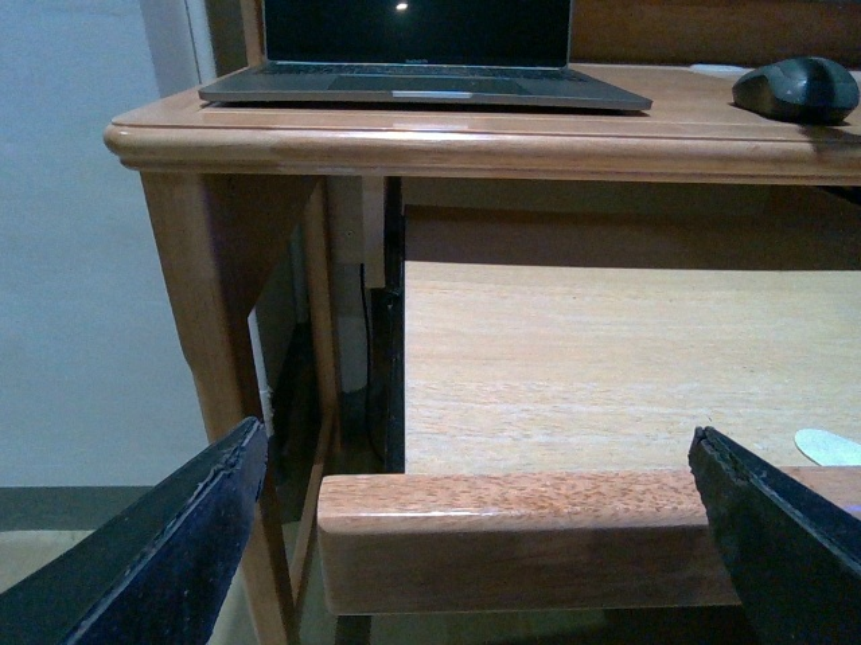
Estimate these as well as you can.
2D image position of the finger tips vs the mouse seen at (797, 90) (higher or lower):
lower
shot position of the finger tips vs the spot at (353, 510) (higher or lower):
higher
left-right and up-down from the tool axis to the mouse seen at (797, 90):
right by 240 millimetres and up by 30 millimetres
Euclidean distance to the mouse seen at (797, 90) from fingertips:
396 millimetres
